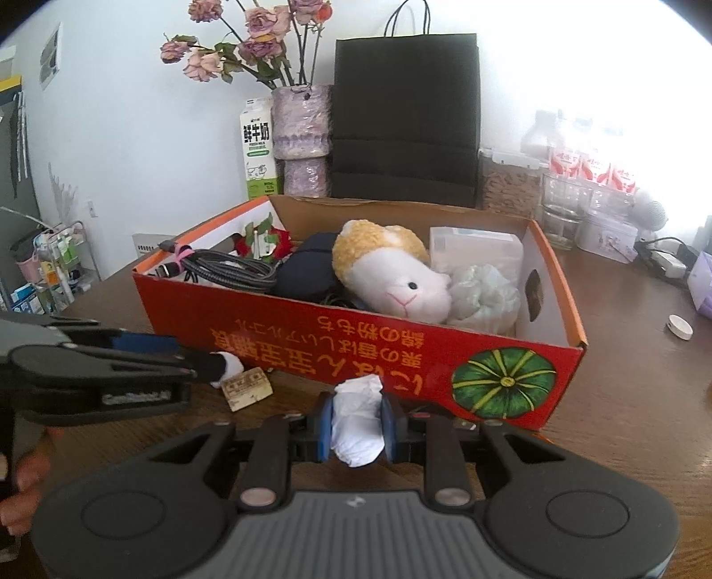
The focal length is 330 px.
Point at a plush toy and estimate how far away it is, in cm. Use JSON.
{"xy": [392, 271], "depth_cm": 24.4}
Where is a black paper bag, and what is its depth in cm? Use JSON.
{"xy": [405, 124], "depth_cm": 47.7}
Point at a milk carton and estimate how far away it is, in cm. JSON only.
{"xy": [258, 147], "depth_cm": 61.1}
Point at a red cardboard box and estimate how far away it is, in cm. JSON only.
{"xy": [311, 329], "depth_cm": 19.2}
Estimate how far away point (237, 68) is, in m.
0.467
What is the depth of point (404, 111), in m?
0.464
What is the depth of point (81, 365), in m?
0.095
